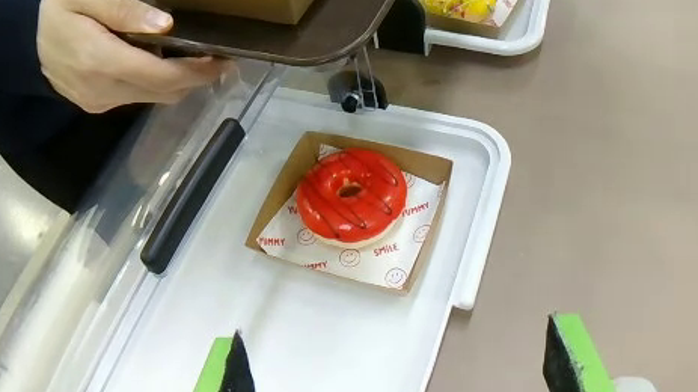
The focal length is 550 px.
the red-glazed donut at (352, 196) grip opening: 91 millimetres
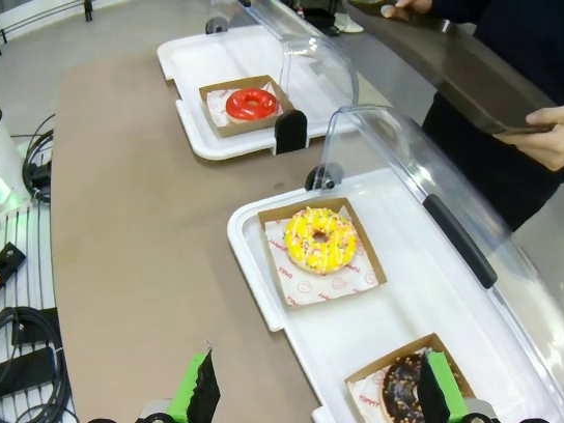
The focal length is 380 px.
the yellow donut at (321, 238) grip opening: 92 millimetres
